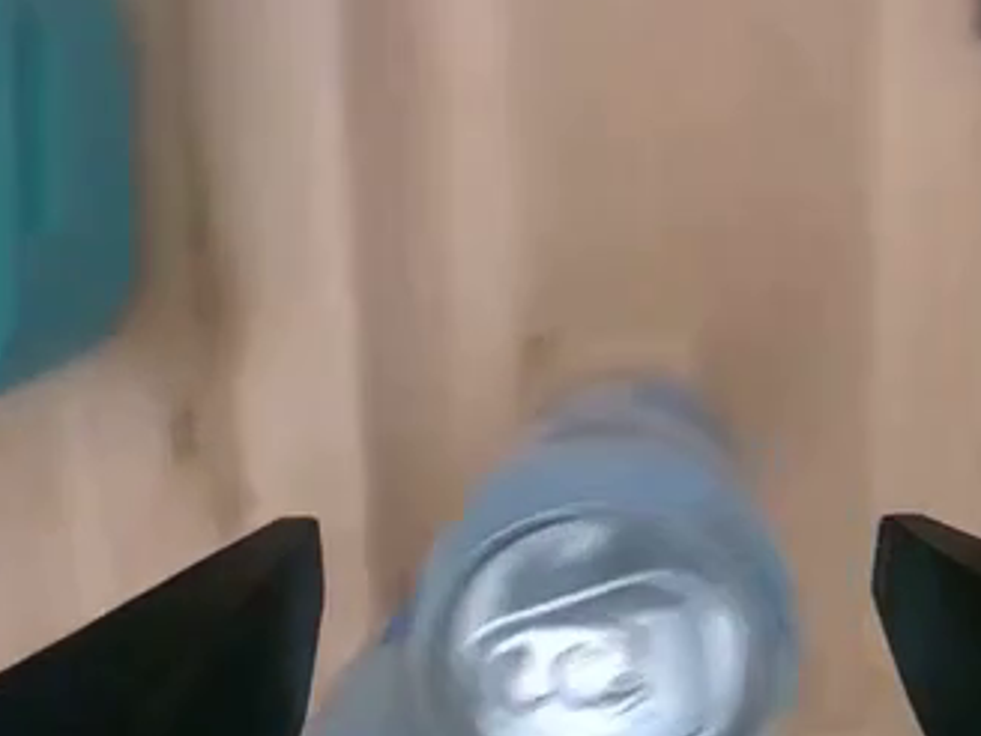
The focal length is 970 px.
depth of the silver can @ (x=602, y=647)
Answer in a sentence. Answer: The camera is 15.0 centimetres from the silver can @ (x=602, y=647).
